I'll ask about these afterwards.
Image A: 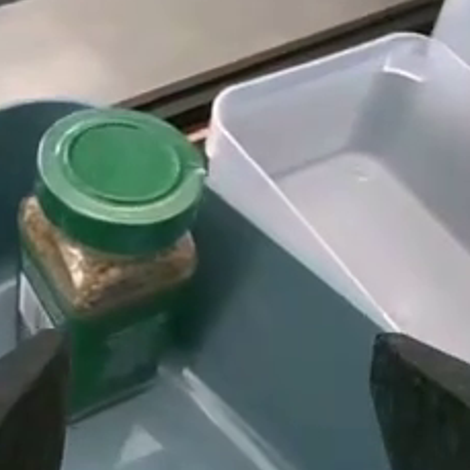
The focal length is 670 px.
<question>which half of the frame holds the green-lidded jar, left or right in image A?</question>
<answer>left</answer>
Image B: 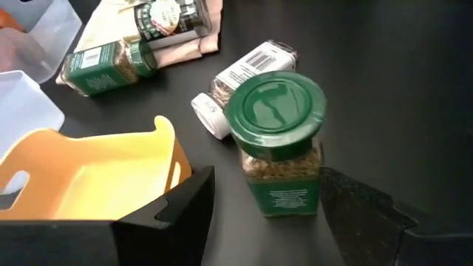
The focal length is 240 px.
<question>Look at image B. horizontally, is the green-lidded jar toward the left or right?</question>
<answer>left</answer>
